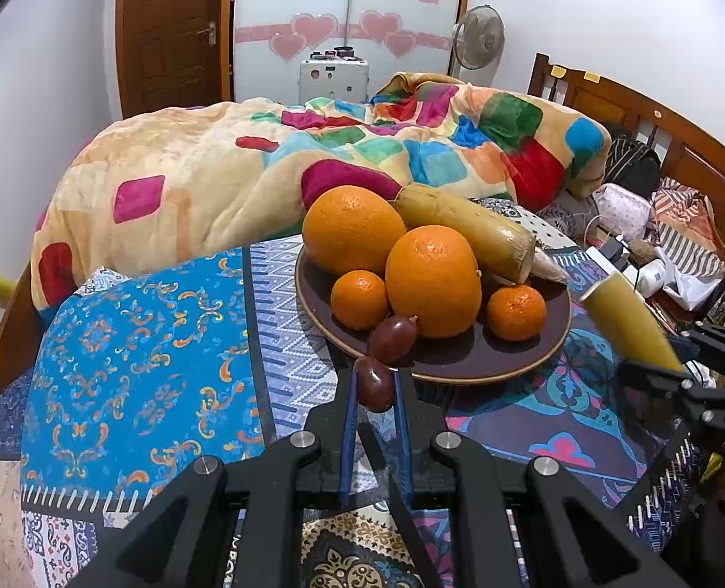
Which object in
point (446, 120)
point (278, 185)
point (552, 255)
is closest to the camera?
point (552, 255)

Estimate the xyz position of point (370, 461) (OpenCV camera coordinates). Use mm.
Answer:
(3, 79, 135)

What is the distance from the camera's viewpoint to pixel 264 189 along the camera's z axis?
396 mm

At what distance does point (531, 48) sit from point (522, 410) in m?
1.901

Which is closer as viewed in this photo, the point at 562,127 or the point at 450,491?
the point at 450,491

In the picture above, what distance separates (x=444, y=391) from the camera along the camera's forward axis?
163 mm

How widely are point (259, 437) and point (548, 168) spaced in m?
0.651

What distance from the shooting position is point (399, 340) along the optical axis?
14.7 cm

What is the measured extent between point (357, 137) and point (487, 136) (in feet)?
1.039

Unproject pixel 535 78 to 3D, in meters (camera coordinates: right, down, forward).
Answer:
(0.880, -1.127, 1.189)

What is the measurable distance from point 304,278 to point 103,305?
17.6cm

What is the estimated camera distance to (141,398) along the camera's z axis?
0.149m

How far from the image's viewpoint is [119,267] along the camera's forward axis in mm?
369

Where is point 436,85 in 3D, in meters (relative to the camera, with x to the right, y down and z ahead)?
(0.207, -0.608, 0.762)

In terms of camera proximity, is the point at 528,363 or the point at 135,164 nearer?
the point at 528,363

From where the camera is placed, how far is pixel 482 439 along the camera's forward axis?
0.464 feet

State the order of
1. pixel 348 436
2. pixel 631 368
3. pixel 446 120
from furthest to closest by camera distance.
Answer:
pixel 446 120 > pixel 631 368 > pixel 348 436

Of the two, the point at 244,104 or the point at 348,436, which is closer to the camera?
the point at 348,436

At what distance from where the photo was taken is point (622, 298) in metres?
0.136

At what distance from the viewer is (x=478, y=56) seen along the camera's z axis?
1.304 meters

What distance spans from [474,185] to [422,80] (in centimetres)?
64.9

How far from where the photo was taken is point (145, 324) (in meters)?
0.190

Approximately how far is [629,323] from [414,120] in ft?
2.939
